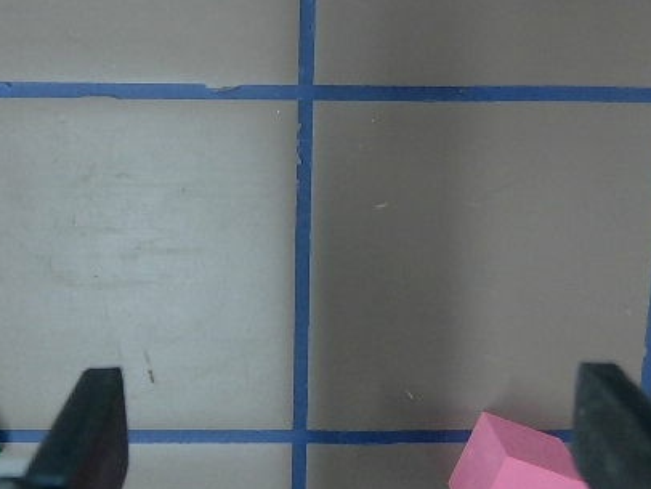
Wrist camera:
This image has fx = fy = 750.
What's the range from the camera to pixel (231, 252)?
19.5 inches.
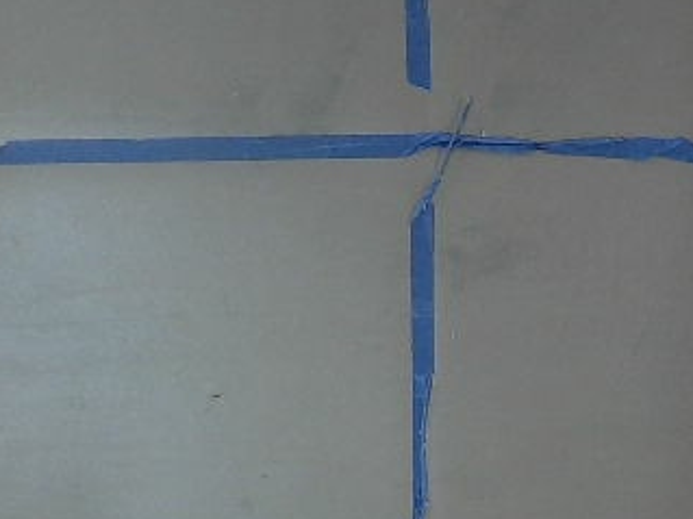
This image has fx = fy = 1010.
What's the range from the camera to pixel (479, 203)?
16.9 inches.
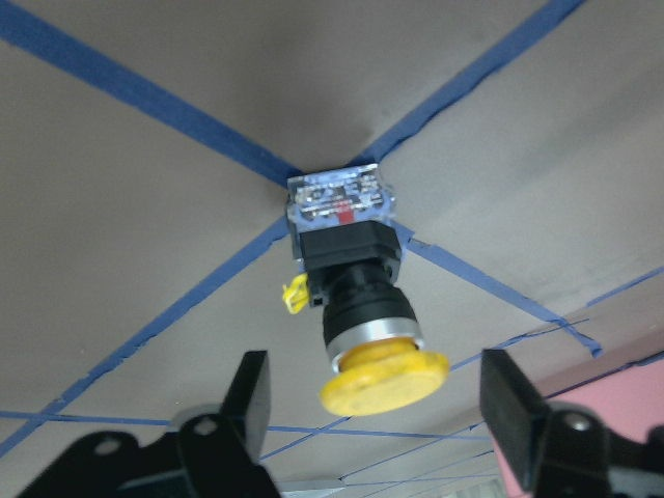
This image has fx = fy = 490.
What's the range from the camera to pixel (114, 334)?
9.1 inches.
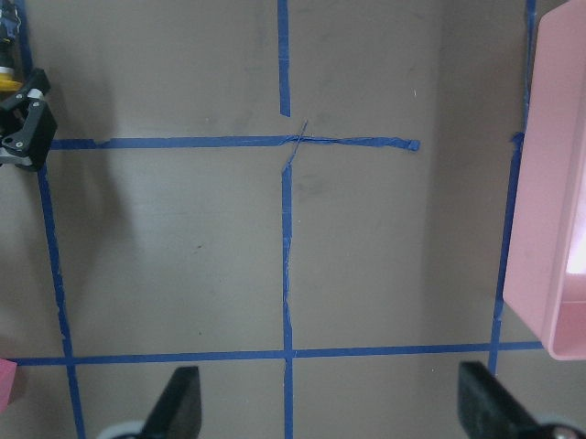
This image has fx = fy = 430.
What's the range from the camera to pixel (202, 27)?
15.6 inches.
